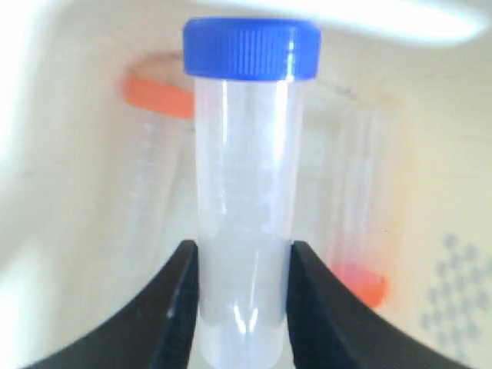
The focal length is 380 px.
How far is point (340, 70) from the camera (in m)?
0.215
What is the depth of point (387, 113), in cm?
21.9
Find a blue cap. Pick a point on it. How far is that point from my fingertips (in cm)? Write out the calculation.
Where the fingertips would meet: pixel (243, 269), depth ≈ 12.0 cm
Blue cap: pixel (240, 49), depth ≈ 7.8 cm
Ahead = object depth - fingertip depth = 7.8 - 12.0 = -4.2 cm
Right of the fingertips ≈ 0.0 cm
Down from the fingertips ≈ -5.6 cm
Straight-line distance = √(ahead² + right² + down²) = √((-4.2)² + 0.0² + (-5.6)²) = 7.0 cm
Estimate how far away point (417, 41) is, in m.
0.213
